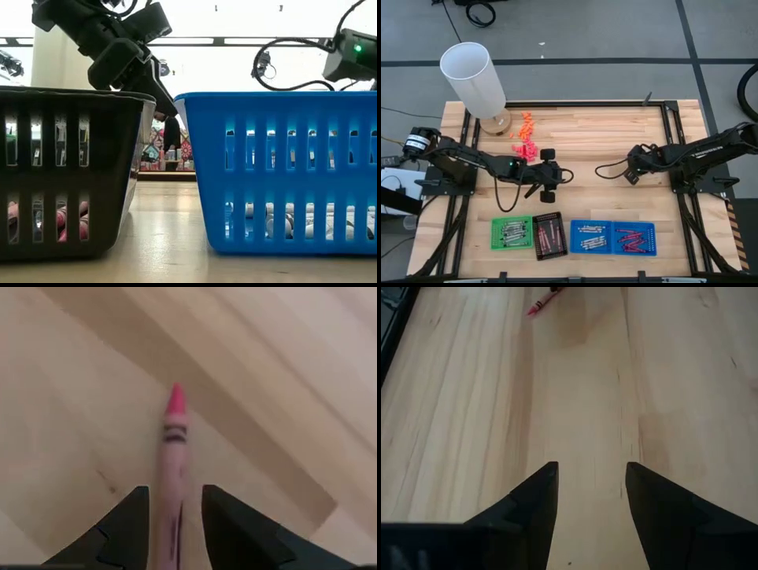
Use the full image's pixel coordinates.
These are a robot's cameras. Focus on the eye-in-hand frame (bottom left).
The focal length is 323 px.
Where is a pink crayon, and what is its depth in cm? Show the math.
Pixel: (173, 495)
Endpoints: (156, 500), (184, 502)
Apparent span = √((184 - 156)² + (502 - 500)²) = 28 px
Actual span ≈ 1.0 cm
Distance = focal length · actual span / apparent span = 323 · 1.0 / 28 = 11.5 cm
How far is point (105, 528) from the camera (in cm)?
7.2
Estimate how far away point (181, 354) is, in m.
0.127
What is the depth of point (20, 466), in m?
0.119
